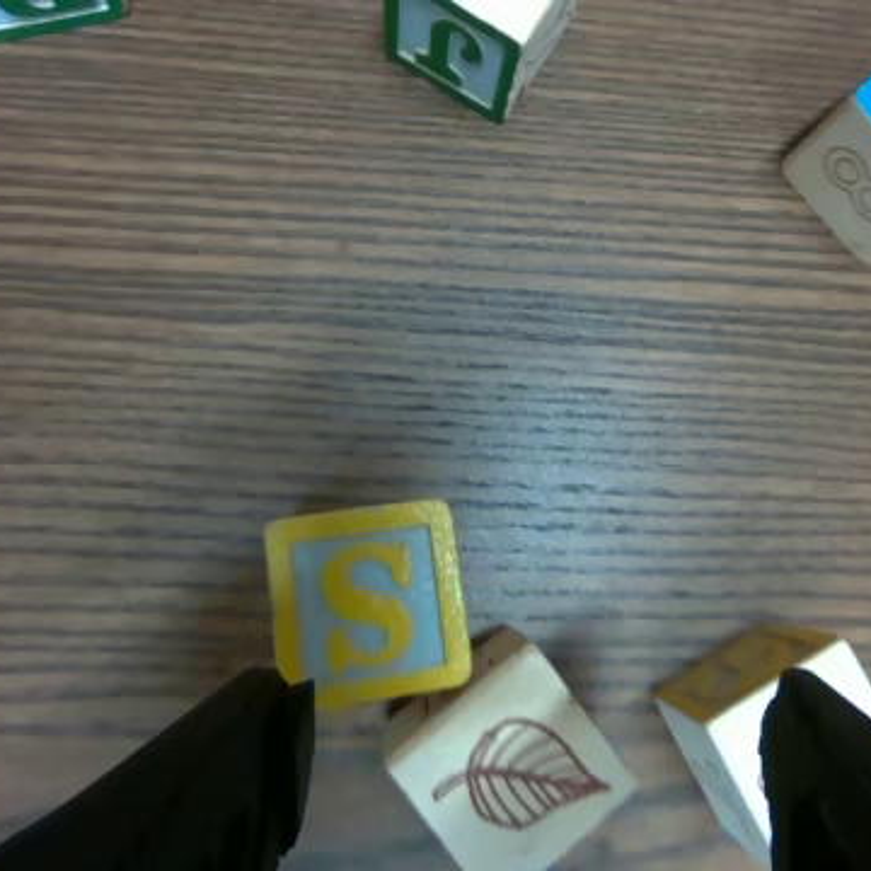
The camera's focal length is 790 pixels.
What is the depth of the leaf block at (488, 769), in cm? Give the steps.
True size ≈ 3.0 cm
Endpoints: (424, 819), (578, 701)
Apparent size = √((578 - 424)² + (819 - 701)²) = 194 px
Depth = focal length · true size / apparent size = 790 · 3.0 / 194 = 12.2 cm
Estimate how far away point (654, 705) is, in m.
0.159
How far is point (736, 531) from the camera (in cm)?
16.6
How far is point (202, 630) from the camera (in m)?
0.149
